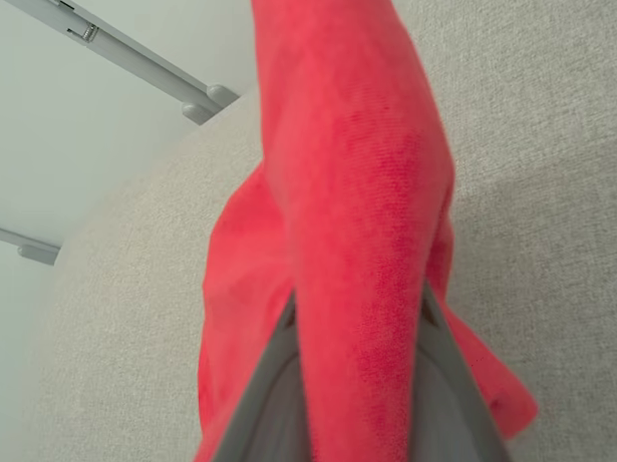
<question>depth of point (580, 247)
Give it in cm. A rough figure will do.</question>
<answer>Maybe 14 centimeters.</answer>
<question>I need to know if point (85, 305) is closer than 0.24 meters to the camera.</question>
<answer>no</answer>
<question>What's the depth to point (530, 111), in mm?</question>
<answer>166 millimeters, roughly.</answer>
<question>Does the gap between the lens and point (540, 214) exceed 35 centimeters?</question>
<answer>no</answer>
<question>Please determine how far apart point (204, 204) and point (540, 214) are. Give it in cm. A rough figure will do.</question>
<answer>Approximately 21 centimeters.</answer>
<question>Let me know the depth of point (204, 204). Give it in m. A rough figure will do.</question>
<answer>About 0.31 meters from the camera.</answer>
